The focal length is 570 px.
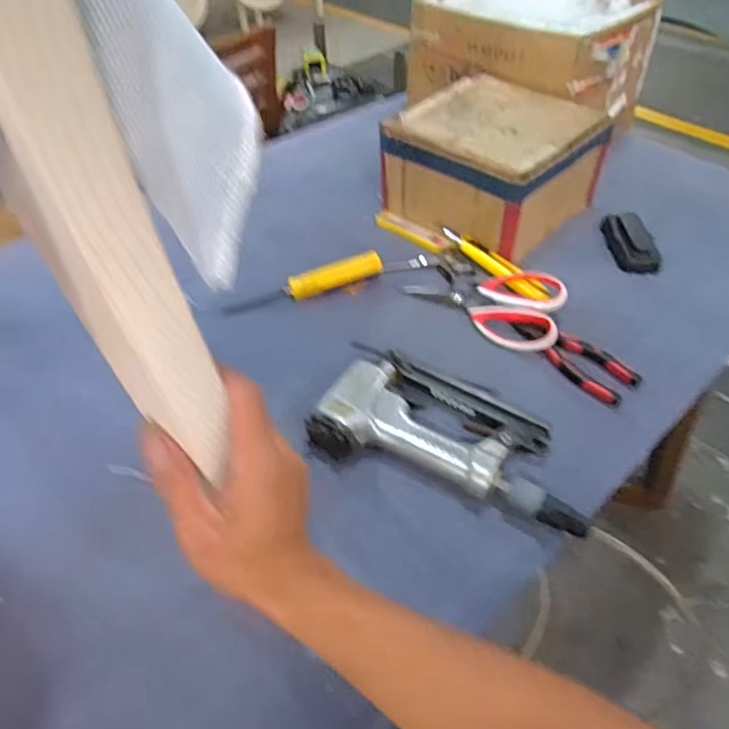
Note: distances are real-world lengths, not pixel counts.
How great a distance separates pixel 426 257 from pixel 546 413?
0.263m

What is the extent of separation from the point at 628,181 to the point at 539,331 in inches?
26.60

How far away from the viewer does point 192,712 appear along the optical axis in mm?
410

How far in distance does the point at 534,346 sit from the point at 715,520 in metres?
1.013

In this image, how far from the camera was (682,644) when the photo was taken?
3.722 feet

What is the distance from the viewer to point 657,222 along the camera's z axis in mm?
1039

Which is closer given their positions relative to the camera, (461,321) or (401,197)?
(461,321)

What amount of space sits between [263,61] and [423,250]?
2.869 feet

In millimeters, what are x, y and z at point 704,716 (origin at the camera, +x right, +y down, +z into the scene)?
(608, 629, 1017)

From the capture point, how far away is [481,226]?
0.708 meters

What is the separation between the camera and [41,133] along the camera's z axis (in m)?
0.193

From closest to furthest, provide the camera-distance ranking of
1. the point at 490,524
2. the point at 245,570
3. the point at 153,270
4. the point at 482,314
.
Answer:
the point at 153,270
the point at 245,570
the point at 490,524
the point at 482,314

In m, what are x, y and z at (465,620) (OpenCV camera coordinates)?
(0.082, 0.209, 0.465)

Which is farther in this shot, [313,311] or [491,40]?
[491,40]

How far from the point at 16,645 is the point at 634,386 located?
598mm

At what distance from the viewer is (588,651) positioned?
1123mm

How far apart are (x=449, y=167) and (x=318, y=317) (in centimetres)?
24.8

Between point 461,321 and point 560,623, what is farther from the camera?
point 560,623

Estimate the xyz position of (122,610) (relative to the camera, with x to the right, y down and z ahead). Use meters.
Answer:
(-0.188, 0.191, 0.441)

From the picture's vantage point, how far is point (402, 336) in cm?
65.1

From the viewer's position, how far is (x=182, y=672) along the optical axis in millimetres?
424

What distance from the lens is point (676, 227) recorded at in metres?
1.004

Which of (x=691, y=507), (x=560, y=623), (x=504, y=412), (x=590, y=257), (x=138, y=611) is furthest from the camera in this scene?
(x=691, y=507)
